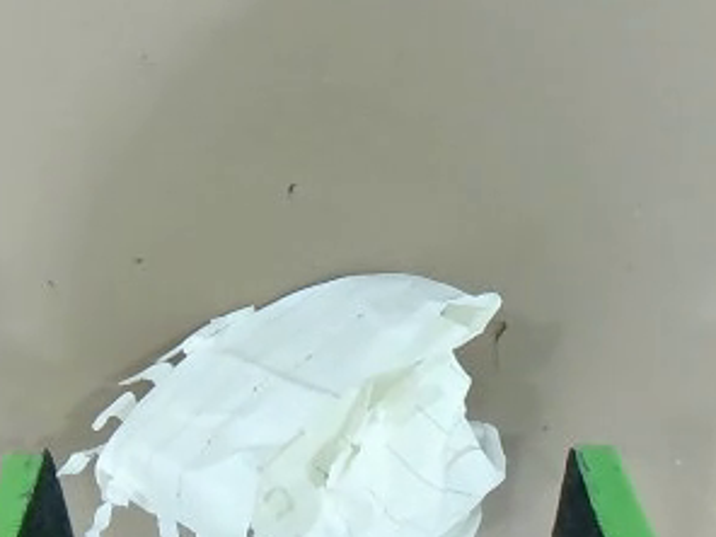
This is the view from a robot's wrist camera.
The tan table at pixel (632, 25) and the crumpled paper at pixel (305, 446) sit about 8 cm from each other.
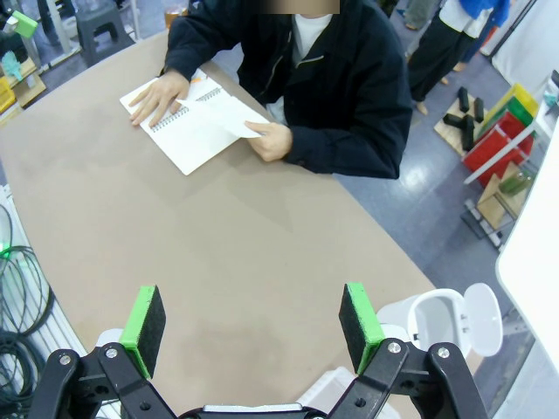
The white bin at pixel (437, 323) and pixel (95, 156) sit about 77 cm from each other.
